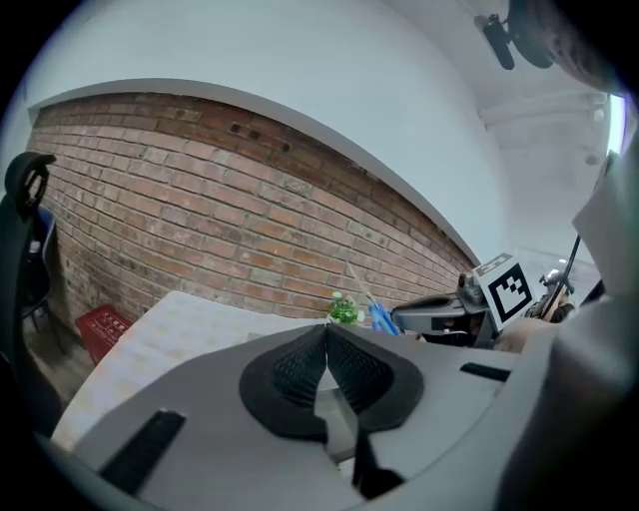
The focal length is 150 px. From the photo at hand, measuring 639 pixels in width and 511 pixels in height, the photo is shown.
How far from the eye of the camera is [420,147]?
1.615 feet

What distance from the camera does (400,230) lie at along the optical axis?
2.348 feet

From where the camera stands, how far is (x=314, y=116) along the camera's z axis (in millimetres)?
343

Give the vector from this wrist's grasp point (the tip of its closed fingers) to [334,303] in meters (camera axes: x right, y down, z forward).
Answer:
(0.044, 0.148, 0.472)

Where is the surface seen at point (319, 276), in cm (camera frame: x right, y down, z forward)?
(-1.1, 9.6, 60.7)

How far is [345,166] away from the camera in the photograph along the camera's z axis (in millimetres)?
553

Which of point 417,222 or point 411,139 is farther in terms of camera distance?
point 417,222

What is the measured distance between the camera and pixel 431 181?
0.549 meters

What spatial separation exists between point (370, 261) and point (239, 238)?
0.559m

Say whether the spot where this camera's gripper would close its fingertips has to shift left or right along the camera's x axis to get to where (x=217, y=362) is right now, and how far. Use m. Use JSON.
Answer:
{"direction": "left", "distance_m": 0.058}

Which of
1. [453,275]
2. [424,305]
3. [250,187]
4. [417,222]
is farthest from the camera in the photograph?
[453,275]

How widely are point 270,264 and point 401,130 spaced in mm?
720

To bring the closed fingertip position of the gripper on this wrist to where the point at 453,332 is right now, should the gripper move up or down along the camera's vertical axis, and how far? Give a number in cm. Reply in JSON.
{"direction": "down", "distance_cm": 4.7}

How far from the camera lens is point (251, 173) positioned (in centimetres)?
44.8

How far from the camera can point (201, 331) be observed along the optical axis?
0.333 meters

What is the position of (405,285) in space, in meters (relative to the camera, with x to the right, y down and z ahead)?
(0.495, 0.192, 0.814)

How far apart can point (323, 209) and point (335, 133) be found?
0.264m

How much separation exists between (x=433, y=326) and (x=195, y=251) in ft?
2.122

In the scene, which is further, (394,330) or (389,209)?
(389,209)

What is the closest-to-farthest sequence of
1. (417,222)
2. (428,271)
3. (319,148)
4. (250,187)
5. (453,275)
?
(250,187)
(319,148)
(417,222)
(428,271)
(453,275)

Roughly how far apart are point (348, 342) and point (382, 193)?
2.280 feet

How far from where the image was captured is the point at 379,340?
3.07 inches

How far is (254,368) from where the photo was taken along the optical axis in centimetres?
5.4

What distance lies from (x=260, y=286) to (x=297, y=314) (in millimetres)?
198

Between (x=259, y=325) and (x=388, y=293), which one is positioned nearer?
(x=259, y=325)

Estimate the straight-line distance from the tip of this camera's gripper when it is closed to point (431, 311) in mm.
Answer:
148

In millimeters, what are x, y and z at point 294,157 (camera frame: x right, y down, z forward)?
(-99, -344, 483)
